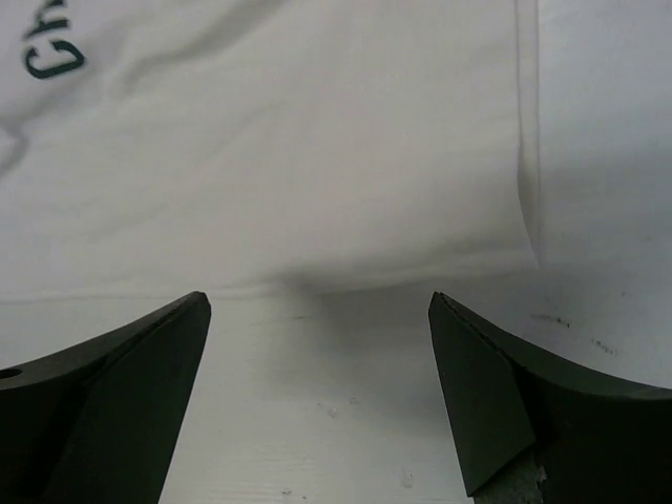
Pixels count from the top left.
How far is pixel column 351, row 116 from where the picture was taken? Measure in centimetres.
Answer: Maybe 16.7 centimetres.
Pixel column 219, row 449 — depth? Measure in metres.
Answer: About 0.250 metres from the camera.
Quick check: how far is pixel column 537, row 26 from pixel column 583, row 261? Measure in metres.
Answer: 0.088 metres
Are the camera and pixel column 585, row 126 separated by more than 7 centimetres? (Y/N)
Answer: Y
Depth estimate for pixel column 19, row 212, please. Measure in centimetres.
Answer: I'd estimate 23.5 centimetres.
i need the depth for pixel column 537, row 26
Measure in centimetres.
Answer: I'd estimate 14.0 centimetres.
